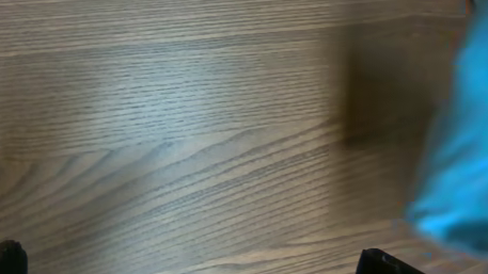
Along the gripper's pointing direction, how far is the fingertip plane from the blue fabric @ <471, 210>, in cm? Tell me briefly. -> Around 12.9 centimeters to go.
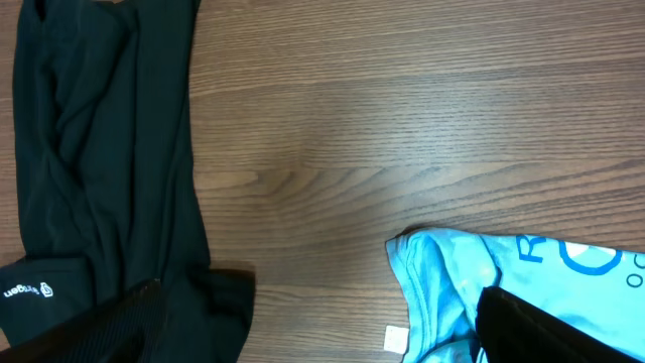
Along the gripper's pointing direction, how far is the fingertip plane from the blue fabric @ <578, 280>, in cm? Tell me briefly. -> Around 16.8 centimeters to go.
